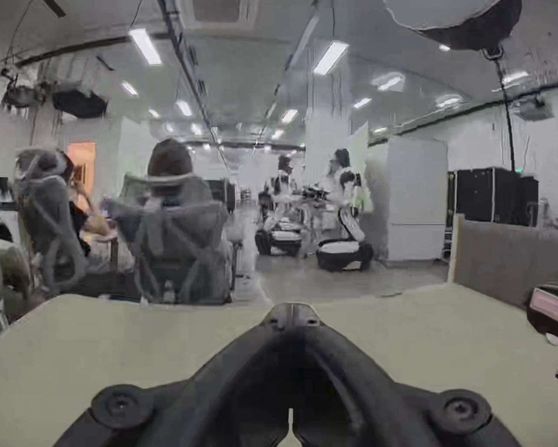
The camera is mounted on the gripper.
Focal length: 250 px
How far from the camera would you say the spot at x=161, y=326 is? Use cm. I'd say 78.5 cm.
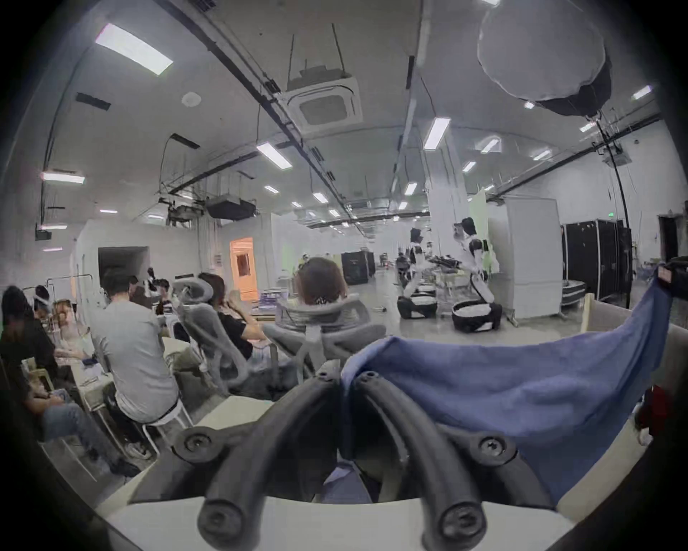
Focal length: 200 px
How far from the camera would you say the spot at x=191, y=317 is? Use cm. I'd say 86.7 cm.
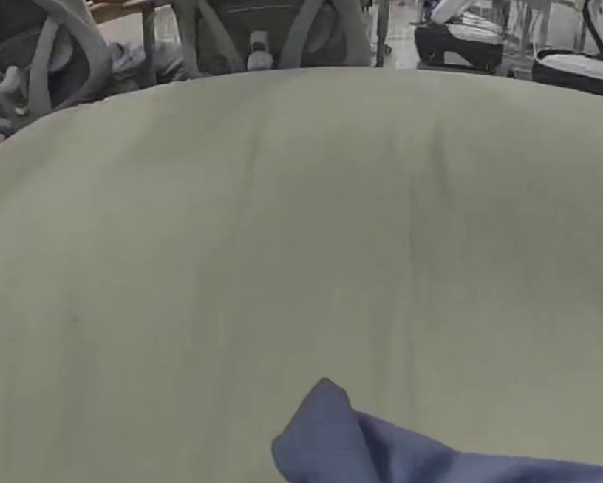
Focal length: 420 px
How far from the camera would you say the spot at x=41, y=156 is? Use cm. I'd say 61.1 cm.
